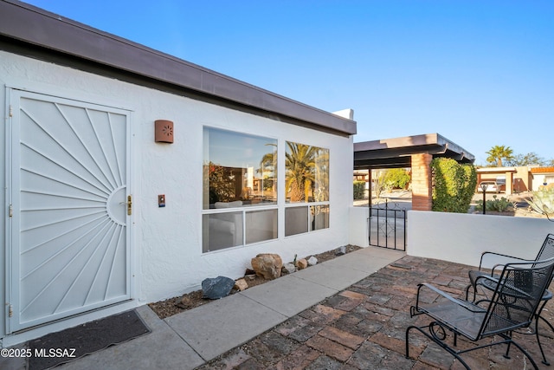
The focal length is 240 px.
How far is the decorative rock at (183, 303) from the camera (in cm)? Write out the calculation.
Edges: (177, 307), (190, 297)
True span ≈ 22.8 cm
Apparent span = √((190 − 177)² + (307 − 297)²) = 16 px
Distance = focal length × true span / apparent span = 240 × 22.8 / 16 = 342.0 cm
